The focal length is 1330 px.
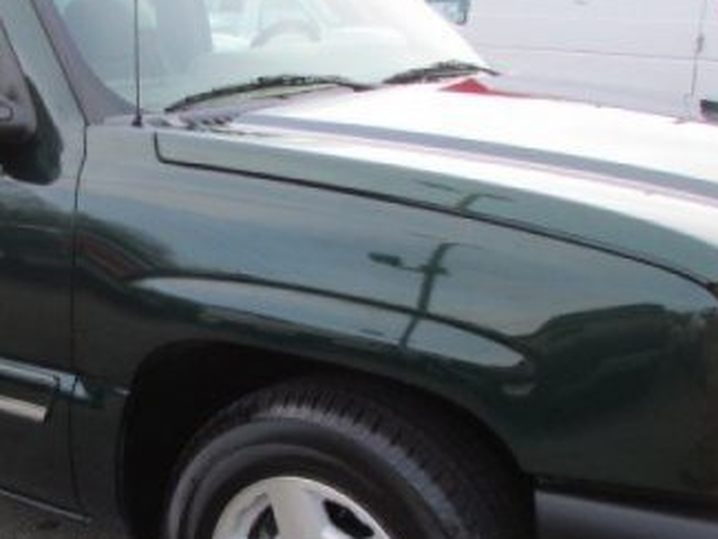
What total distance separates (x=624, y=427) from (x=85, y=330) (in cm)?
116

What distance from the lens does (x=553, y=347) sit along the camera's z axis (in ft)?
7.26

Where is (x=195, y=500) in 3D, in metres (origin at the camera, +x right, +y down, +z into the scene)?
(-0.33, 0.47, 2.65)

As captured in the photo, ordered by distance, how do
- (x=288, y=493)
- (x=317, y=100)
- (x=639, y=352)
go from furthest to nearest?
1. (x=317, y=100)
2. (x=288, y=493)
3. (x=639, y=352)

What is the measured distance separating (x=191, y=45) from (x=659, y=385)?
1.49m

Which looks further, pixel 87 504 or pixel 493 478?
pixel 87 504

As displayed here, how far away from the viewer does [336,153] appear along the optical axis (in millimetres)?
2554

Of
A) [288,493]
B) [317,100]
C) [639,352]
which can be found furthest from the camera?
[317,100]

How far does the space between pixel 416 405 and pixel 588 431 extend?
1.19ft

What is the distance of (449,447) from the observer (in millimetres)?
2393

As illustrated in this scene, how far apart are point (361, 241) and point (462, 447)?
0.41 m

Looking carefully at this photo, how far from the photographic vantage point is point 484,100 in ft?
10.7

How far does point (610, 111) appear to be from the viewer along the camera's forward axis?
3.25 m

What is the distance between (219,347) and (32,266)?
48 cm

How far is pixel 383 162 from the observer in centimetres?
250

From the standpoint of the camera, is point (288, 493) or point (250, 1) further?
point (250, 1)

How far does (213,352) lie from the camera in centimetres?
272

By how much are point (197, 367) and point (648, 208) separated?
1.00 m

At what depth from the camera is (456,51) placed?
3841 mm

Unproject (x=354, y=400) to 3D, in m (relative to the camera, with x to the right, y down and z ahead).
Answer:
(-0.01, 0.24, 2.48)

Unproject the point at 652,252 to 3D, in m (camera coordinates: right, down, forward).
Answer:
(0.46, -0.02, 2.19)

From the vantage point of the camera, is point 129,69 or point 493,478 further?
point 129,69

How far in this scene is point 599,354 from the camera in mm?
2183
